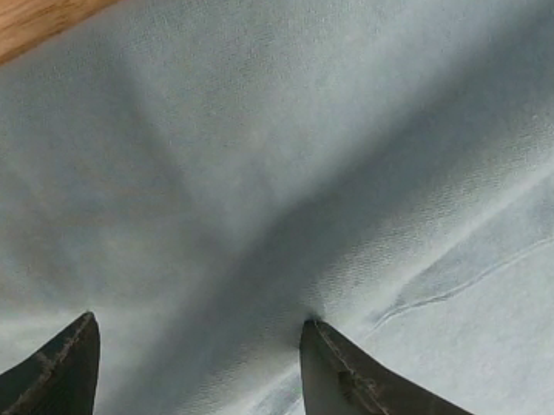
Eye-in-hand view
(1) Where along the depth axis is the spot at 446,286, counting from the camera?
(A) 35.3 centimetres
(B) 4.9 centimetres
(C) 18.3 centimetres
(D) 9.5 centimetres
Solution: C
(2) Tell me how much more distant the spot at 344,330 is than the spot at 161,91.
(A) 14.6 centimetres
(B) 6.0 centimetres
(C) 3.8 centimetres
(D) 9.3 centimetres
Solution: C
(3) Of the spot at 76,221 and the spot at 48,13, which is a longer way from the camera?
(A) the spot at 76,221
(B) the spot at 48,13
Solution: A
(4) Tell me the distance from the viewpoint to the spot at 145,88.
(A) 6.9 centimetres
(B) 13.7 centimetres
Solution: B
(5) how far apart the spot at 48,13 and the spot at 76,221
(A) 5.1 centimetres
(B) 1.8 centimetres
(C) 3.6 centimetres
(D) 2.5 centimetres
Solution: A
